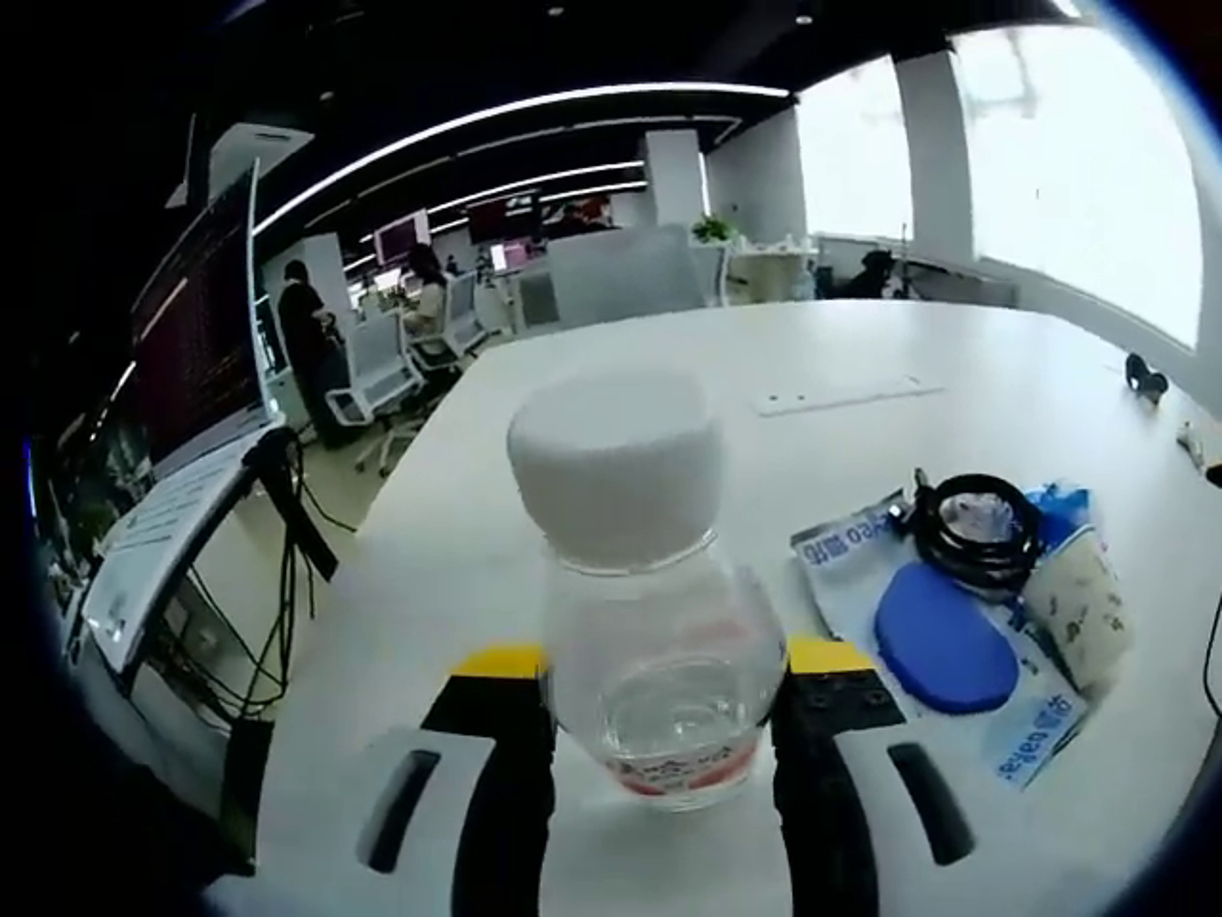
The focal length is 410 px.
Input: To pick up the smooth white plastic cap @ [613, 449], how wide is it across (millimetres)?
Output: 30
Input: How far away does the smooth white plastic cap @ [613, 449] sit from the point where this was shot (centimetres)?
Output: 5.3
